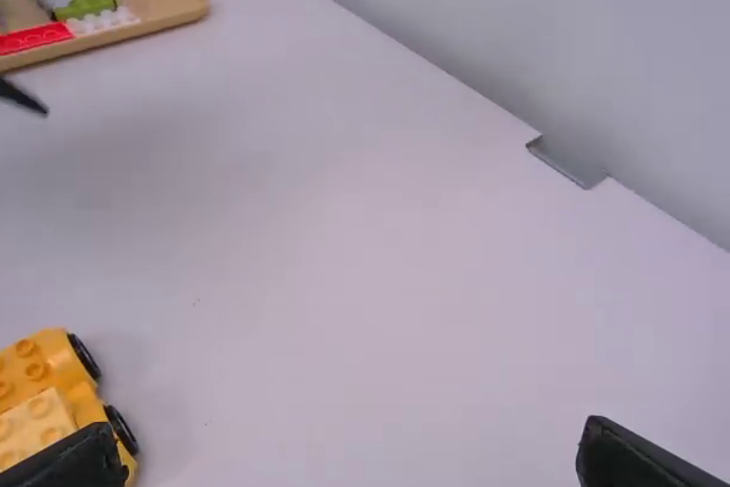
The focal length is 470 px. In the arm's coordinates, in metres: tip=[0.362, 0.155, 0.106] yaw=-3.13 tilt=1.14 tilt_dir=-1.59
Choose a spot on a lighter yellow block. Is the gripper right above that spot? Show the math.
Lighter yellow block: at (28, 430)
Spot straight below the gripper: below the image
Error right in the image ≈ -0.127 m
Error up in the image ≈ 0.039 m
Image right, in the arm's axes = (cos(yaw), sin(yaw)) = (cos(-3.13), sin(-3.13)) = (-1.000, -0.012)
Image up, in the arm's axes = (-sin(yaw), cos(yaw)) = (0.012, -1.000)
Move = error right × image right + error up × image up = -0.127 × (-1.000, -0.012) + 0.039 × (0.012, -1.000) = (0.127, -0.037) m
Goal = tip + move = (0.362, 0.155) + (0.127, -0.037) = (0.489, 0.118) m
Distance to move = √(0.127² + (-0.037)²) = 0.132 m
Lined up (within 0.02 m)? 0.132 ≥ 0.02, so no
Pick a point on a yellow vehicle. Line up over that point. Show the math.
Yellow vehicle: at (34, 368)
Spot straight below the gripper: below the image
Error right in the image ≈ -0.146 m
Error up in the image ≈ 0.076 m
Image right, in the arm's axes = (cos(yaw), sin(yaw)) = (cos(-3.13), sin(-3.13)) = (-1.000, -0.012)
Image up, in the arm's axes = (-sin(yaw), cos(yaw)) = (0.012, -1.000)
Move = error right × image right + error up × image up = -0.146 × (-1.000, -0.012) + 0.076 × (0.012, -1.000) = (0.147, -0.074) m
Goal = tip + move = (0.362, 0.155) + (0.147, -0.074) = (0.509, 0.081) m
Distance to move = √(0.147² + (-0.074)²) = 0.165 m
Lined up before the move (within 0.02 m)? 0.165 ≥ 0.02, so no
